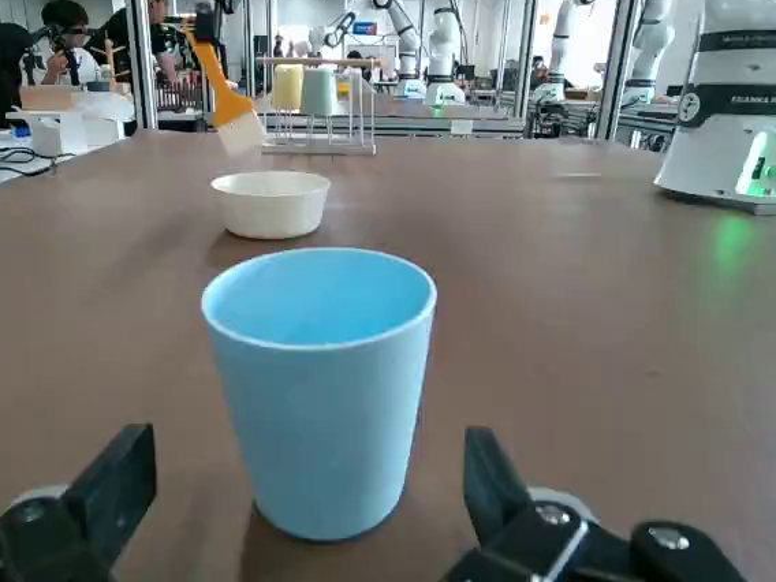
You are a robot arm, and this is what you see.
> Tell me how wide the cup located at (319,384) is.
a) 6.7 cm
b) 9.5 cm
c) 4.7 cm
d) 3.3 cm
a)
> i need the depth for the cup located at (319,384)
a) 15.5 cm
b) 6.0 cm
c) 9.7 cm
a)
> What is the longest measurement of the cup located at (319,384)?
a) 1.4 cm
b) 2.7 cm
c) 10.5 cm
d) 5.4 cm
c)
